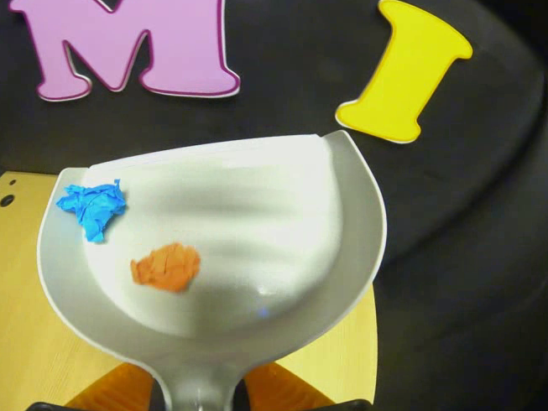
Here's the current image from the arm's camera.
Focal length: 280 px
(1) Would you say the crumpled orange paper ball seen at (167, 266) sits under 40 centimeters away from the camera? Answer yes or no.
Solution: yes
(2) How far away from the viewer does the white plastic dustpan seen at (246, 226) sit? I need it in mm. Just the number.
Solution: 174
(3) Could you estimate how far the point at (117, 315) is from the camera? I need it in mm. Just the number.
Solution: 122
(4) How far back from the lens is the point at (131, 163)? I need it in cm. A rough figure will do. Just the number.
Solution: 18
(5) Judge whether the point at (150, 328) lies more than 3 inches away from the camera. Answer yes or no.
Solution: yes
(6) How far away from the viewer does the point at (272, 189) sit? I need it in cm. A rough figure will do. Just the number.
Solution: 19
